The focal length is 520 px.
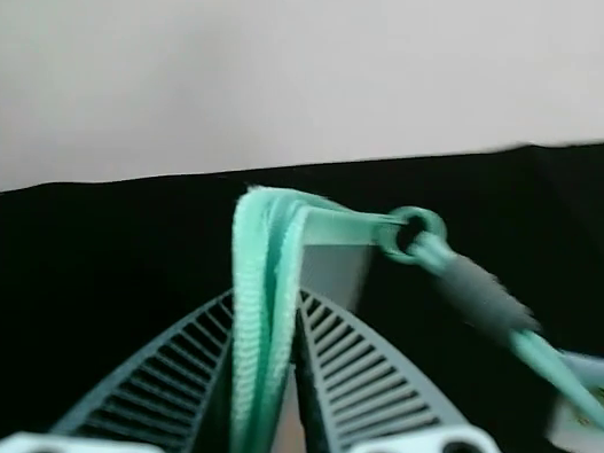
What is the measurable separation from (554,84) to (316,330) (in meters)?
0.437

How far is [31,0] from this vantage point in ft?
1.392

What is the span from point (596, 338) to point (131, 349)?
11.39 inches

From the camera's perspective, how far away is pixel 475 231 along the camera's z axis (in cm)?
37.7

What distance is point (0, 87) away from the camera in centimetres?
41.5

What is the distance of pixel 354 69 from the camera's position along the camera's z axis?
0.446 metres

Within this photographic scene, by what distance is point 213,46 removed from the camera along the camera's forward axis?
43.9cm

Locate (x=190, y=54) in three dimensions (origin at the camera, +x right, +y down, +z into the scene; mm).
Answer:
(-94, -145, 437)

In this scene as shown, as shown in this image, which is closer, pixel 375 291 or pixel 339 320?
pixel 339 320

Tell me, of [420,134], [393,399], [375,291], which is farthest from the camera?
[420,134]

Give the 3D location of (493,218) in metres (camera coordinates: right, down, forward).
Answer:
(0.141, -0.006, 0.385)

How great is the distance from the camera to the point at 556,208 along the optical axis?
0.393 meters

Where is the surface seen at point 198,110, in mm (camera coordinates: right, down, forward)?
(-85, -95, 427)

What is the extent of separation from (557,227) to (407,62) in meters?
0.185

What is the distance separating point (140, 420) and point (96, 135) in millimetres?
359

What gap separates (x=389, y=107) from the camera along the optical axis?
440 mm

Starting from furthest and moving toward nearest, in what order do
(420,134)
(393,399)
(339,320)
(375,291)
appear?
(420,134), (375,291), (339,320), (393,399)

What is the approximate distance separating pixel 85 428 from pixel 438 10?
0.458 metres

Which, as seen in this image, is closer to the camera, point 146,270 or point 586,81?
point 146,270

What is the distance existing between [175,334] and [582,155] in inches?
16.54

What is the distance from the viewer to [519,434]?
0.292 metres

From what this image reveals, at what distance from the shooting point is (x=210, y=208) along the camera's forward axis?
37.8cm

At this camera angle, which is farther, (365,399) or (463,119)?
(463,119)
